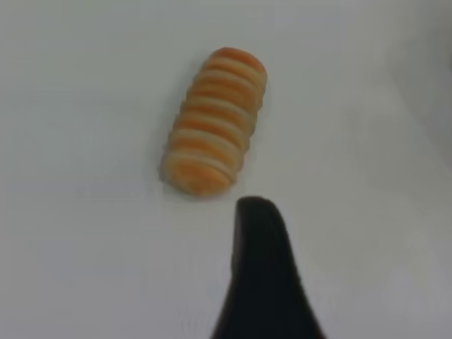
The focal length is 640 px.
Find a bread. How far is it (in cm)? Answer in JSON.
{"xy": [216, 121], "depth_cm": 51.9}
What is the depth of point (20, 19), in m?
0.615
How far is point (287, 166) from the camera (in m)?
0.549
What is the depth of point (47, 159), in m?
0.528
